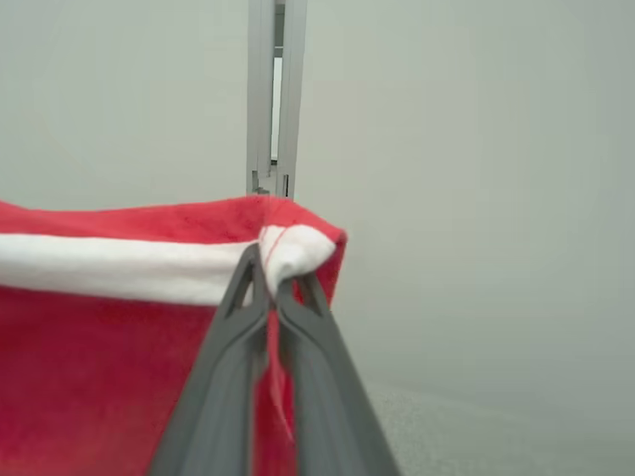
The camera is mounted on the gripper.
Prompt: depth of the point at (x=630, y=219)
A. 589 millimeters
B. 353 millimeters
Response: A

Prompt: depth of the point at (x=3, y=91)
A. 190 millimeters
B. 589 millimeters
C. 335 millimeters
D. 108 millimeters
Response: B

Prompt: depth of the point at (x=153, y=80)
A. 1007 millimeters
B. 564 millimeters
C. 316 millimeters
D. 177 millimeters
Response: B

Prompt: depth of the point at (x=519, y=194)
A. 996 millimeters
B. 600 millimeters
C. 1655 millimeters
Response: B

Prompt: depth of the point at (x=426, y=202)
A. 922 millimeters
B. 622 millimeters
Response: B

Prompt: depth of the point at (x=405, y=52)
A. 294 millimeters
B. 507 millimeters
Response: B

